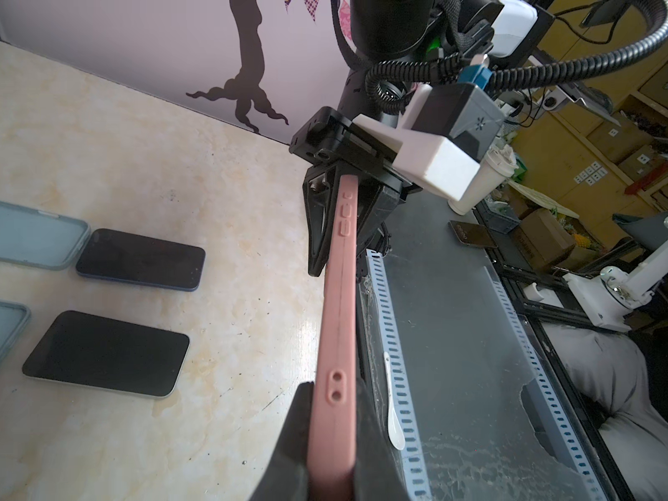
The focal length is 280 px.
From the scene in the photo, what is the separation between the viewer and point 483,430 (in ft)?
1.580

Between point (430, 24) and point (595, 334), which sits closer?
point (430, 24)

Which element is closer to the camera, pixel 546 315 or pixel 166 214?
pixel 166 214

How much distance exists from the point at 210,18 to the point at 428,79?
649mm

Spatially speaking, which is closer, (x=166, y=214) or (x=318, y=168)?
(x=318, y=168)

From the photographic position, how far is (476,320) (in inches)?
24.92

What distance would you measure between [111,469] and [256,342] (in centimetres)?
18.3

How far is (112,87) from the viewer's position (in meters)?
0.550

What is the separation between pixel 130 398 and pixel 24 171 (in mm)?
351

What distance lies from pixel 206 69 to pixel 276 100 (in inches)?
6.82

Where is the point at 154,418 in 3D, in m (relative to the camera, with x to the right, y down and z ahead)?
(-0.197, 0.172, 0.306)

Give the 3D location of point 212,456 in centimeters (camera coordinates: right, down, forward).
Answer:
(-13.4, 21.1, 31.1)

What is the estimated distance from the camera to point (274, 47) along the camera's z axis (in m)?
0.626

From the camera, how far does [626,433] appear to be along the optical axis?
660mm

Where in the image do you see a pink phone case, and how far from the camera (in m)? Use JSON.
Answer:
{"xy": [337, 304], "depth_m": 0.091}

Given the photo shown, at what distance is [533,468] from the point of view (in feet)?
1.594

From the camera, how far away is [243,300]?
0.425 meters

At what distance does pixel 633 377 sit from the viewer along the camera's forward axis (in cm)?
76.5
